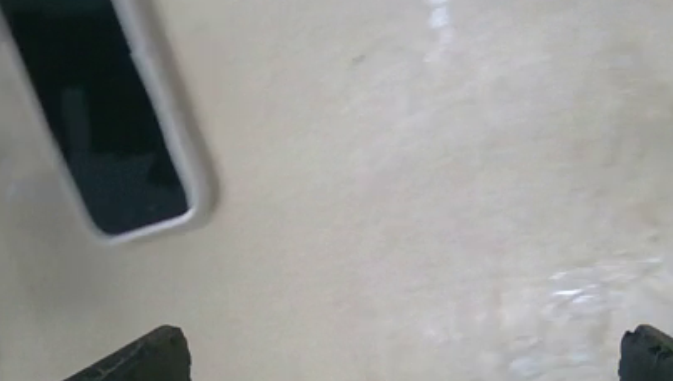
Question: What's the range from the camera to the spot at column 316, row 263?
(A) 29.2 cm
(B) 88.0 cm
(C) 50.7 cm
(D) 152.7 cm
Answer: A

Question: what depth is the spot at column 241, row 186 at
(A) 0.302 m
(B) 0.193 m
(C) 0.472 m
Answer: A

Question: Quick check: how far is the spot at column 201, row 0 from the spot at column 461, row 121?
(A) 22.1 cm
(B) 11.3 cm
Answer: B

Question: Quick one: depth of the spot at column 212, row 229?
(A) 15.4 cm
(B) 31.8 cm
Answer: B

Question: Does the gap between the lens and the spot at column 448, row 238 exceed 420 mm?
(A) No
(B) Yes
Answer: A

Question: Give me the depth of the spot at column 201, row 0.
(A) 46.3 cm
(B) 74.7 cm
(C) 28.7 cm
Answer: C

